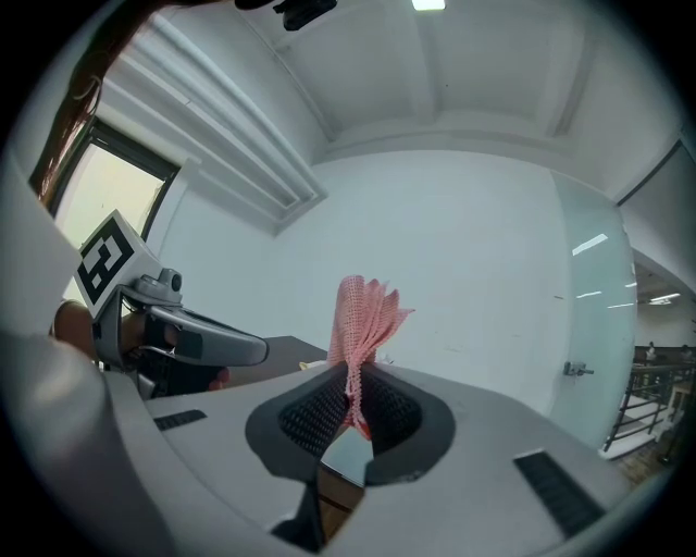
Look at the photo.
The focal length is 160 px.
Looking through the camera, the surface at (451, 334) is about 88.7cm away.
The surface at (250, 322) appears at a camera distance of 146.5cm.
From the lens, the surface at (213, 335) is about 9.4cm away.
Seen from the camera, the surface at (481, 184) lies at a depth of 102.3cm.
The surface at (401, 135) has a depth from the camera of 157.8cm.
